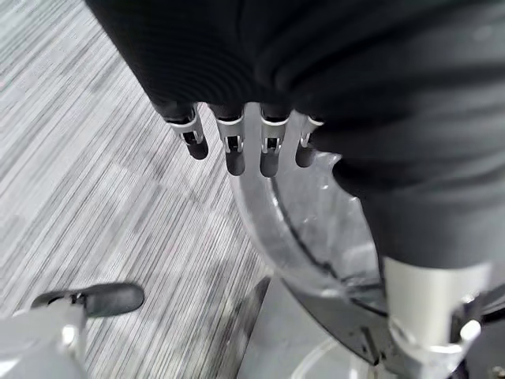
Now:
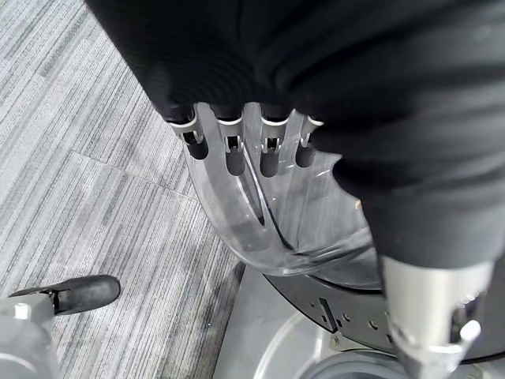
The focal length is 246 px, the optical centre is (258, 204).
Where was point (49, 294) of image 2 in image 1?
[77, 296]
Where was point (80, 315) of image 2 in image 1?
[103, 320]
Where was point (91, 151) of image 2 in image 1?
[129, 162]
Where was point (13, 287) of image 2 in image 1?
[42, 288]
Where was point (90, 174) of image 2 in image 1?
[126, 185]
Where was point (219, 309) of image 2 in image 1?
[239, 327]
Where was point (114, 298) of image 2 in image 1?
[137, 306]
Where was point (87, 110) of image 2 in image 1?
[130, 124]
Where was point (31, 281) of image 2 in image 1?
[60, 283]
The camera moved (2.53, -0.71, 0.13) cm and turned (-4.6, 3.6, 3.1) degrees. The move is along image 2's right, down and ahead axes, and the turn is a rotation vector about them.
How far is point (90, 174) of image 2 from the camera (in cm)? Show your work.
Same point in image 1: (126, 185)
Lens distortion: small
Without the rotation = (126, 185) rotated by (4.6, -3.6, -3.1) degrees = (103, 172)
Disparity in x = 103 - 90 = 13 px
Pixels from centre = 103 - 258 = -155 px
Depth = (focal length × move right - pixels from centre × move ahead) / disparity = (246 × 2.53 - (-155) × 0.13) / 13 = (622.38 - (-20.15)) / 13 = 642.53 / 13 = 49.4 cm
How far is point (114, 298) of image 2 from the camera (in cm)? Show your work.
Same point in image 1: (137, 306)
Lens distortion: small
Without the rotation = (137, 306) rotated by (4.6, -3.6, -3.1) degrees = (127, 293)
Disparity in x = 127 - 114 = 13 px
Pixels from centre = 127 - 258 = -131 px
Depth = (focal length × move right - pixels from centre × move ahead) / disparity = (246 × 2.53 - (-131) × 0.13) / 13 = (622.38 - (-17.03)) / 13 = 639.41 / 13 = 49.2 cm
